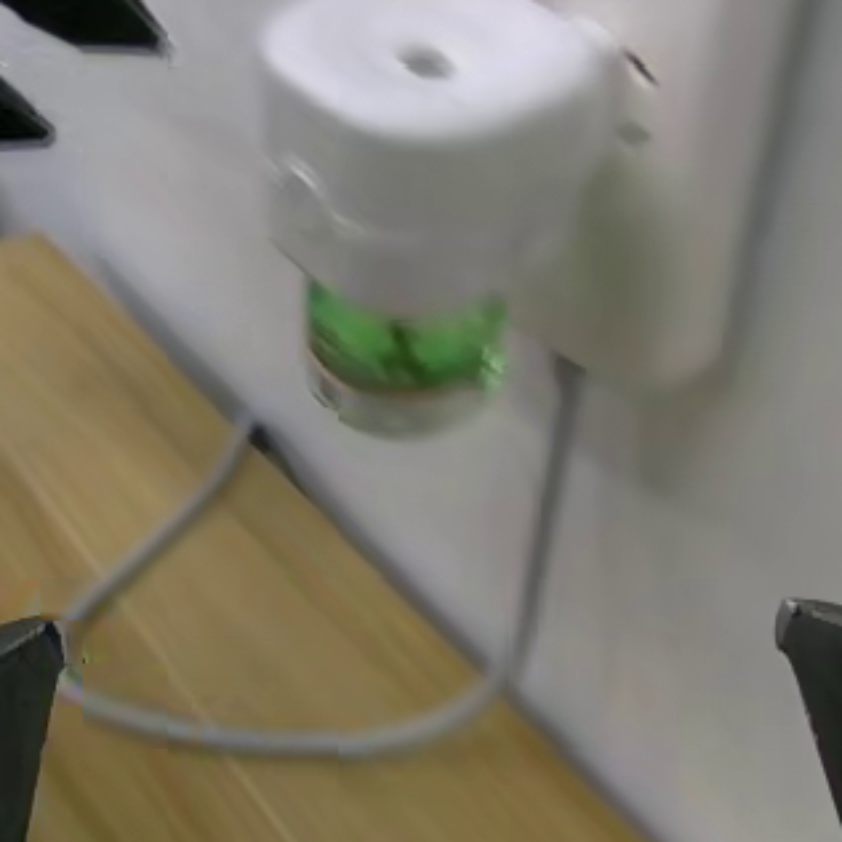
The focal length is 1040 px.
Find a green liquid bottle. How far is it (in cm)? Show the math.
Pixel: (401, 377)
Endpoints: (310, 356), (501, 373)
Span in the image = √((501 − 310)² + (373 − 356)²) = 192 px
Real span ≈ 4.3 cm
Distance = focal length × real span ÷ span in the image = 1040 × 4.3 ÷ 192 = 23.3 cm
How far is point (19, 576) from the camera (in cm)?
43.3
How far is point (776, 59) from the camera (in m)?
0.196
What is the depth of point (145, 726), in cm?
37.3
